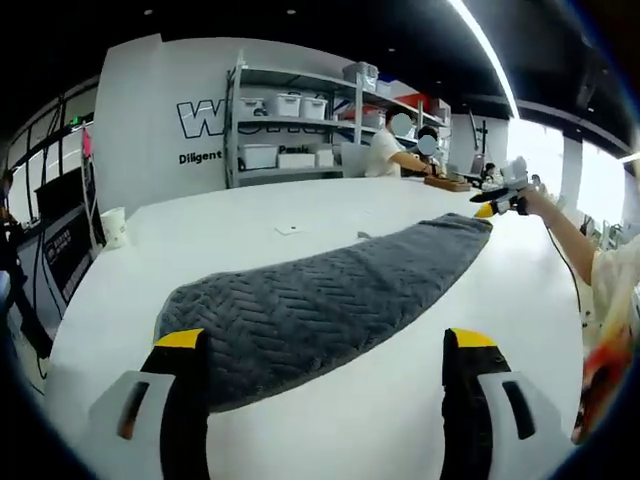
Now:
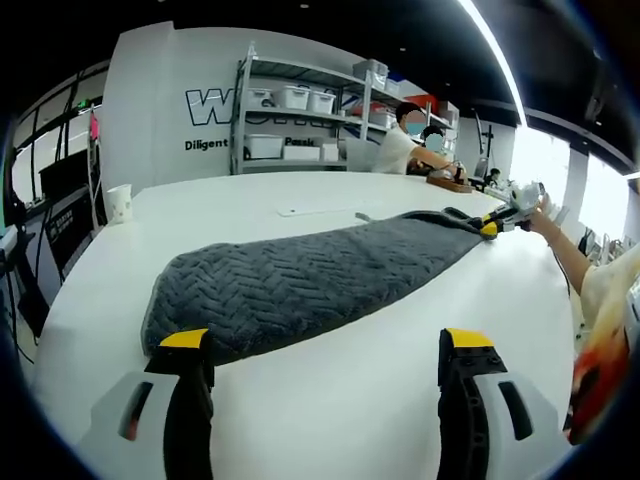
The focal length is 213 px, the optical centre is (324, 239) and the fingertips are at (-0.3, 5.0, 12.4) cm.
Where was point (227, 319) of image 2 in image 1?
[236, 362]
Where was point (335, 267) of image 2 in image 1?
[344, 293]
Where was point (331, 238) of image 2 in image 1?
[337, 259]
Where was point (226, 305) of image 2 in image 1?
[233, 345]
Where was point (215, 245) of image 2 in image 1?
[215, 275]
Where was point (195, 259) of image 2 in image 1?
[196, 292]
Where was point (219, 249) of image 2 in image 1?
[220, 280]
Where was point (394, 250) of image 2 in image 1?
[403, 267]
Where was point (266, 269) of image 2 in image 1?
[271, 301]
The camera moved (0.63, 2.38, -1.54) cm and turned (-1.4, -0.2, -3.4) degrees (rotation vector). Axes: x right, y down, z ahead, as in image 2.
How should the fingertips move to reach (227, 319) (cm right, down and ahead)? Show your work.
Match in image 1: (236, 362)
Lens distortion: too large to triangulate
Depth ≈ 15.8 cm
Right of the camera ≈ -8.2 cm
Down from the camera ≈ 6.8 cm
Offset = (right, down, depth) − fingertips = (-8.2, 6.8, 15.8) − (-0.3, 5.0, 12.4) = (-7.9, 1.8, 3.4) cm
Between the fingers? no
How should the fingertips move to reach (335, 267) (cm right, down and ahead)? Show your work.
Match in image 1: (344, 293)
Lens distortion: small
Corrected for the turn = (344, 293) rotated by (1.4, 0.2, 3.4) degrees = (342, 289)
Disparity in y = 289 − 267 = 22 px
Pixels from centre = 289 − 239 = 50 px
Depth = (focal length × move down − pixels from centre × move ahead) / disparity = (213 × 2.38 − 50 × (-1.54)) / 22 = (506.94 − (-77)) / 22 = 583.94 / 22 = 26.5 cm
Right of the camera = (x − centre x) × depth / focal length = (335 − 324) × 26.5 / 213 = 1.4 cm
Down from the camera = (y − centre y) × depth / focal length = (267 − 239) × 26.5 / 213 = 3.5 cm
Offset = (right, down, depth) − fingertips = (1.4, 3.5, 26.5) − (-0.3, 5.0, 12.4) = (1.7, -1.5, 14.1) cm
Between the fingers? no
